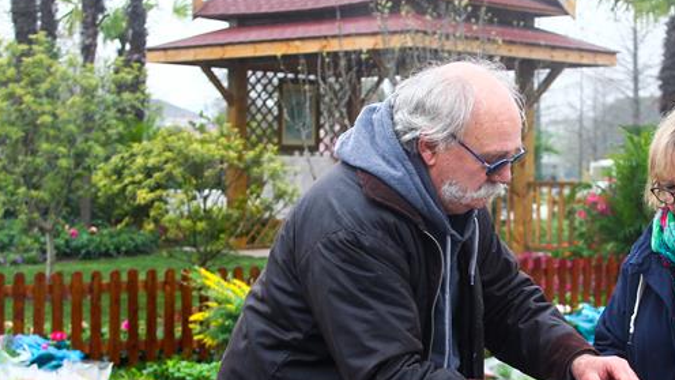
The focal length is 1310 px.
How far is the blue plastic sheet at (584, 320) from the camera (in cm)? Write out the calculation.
Endpoints: (601, 306), (589, 342)
Actual span ~ 26.5 cm
Span in pixels = sqrt((601 - 589)**2 + (342 - 306)**2) = 38 px
Distance from the camera = focal length * actual span / span in pixels = 1310 * 26.5 / 38 = 913.6 cm
